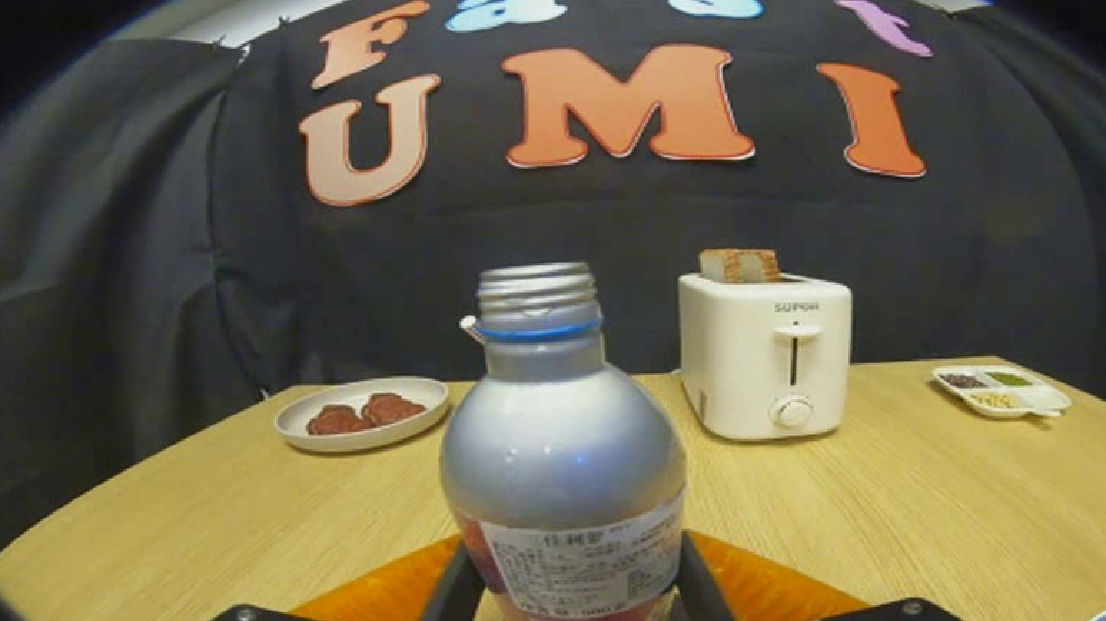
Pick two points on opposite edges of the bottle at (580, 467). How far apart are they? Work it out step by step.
Actual span ≈ 6.1 cm
Edges: (441, 467), (684, 467)
Span in the image = 684 − 441 = 243 px
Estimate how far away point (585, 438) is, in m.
0.104
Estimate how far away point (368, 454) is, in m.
0.455
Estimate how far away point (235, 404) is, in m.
0.950
